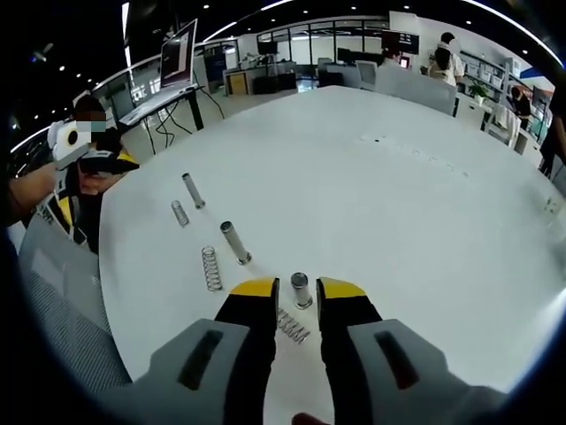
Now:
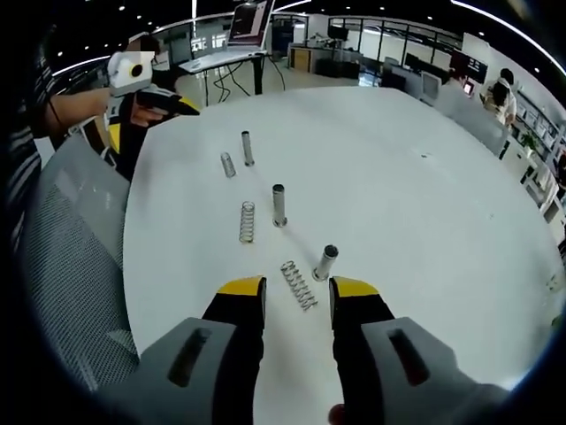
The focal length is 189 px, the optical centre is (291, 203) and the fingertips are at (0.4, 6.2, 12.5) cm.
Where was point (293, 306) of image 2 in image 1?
[285, 343]
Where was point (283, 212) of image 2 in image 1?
[243, 248]
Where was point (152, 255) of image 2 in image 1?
[135, 323]
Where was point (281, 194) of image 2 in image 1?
[232, 231]
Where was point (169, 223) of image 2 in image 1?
[140, 288]
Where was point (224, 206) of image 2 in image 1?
[185, 258]
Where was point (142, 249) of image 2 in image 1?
[125, 319]
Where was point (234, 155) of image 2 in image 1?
[185, 200]
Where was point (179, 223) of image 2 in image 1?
[149, 286]
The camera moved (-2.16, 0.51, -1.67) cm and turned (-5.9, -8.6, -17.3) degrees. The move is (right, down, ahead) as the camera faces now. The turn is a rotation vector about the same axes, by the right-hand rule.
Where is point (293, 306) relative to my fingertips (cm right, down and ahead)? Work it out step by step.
Match in image 1: (285, 343)
Lens distortion: too large to triangulate
Estimated depth ≈ 15.6 cm
Right of the camera ≈ 0.2 cm
Down from the camera ≈ 9.6 cm
Offset = (right, down, depth) − fingertips = (0.2, 9.6, 15.6) − (0.4, 6.2, 12.5) = (-0.2, 3.4, 3.1) cm
Between the fingers? no
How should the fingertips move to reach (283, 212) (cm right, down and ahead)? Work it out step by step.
Match in image 1: (243, 248)
Lens distortion: too large to triangulate
Estimated depth ≈ 20.6 cm
Right of the camera = (x − centre x) × depth / focal length = (283 − 291) × 20.6 / 189 = -0.9 cm
Down from the camera = (y − centre y) × depth / focal length = (212 − 203) × 20.6 / 189 = 1.0 cm
Offset = (right, down, depth) − fingertips = (-0.9, 1.0, 20.6) − (0.4, 6.2, 12.5) = (-1.3, -5.2, 8.1) cm
Between the fingers? no
